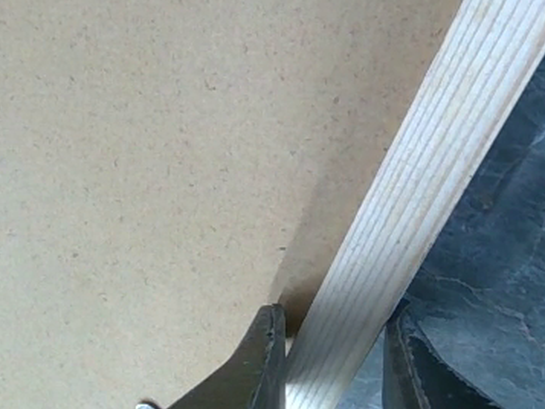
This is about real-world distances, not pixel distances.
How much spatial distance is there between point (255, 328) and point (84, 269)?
0.065 m

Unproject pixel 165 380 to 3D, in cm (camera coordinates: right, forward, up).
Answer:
(-2.8, 17.9, -4.8)

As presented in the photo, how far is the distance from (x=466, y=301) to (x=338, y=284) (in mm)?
30

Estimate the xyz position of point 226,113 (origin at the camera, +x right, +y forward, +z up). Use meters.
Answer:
(-0.009, 0.141, 0.019)

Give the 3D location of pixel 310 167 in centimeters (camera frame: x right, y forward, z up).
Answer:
(0.8, 13.9, 0.8)

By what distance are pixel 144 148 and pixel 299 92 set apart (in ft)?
0.131

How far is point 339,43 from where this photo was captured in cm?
12.7

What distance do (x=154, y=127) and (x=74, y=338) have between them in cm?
7.0

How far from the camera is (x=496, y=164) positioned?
12.9cm

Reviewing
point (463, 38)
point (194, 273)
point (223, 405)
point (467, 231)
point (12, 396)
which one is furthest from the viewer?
point (12, 396)

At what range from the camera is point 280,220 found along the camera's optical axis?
0.147 meters

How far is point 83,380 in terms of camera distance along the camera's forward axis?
190 millimetres

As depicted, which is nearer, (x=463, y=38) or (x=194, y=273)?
(x=463, y=38)

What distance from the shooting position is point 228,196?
0.149m

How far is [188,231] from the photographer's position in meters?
0.156

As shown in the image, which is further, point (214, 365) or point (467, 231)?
point (214, 365)

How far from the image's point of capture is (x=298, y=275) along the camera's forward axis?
15.1cm

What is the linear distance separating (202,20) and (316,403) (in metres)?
0.088

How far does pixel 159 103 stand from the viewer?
146mm

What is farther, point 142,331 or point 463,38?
point 142,331

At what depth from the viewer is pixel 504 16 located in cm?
10.8

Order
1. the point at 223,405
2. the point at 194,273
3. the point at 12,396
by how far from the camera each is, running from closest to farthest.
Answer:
the point at 223,405 → the point at 194,273 → the point at 12,396

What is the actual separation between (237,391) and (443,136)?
0.193ft
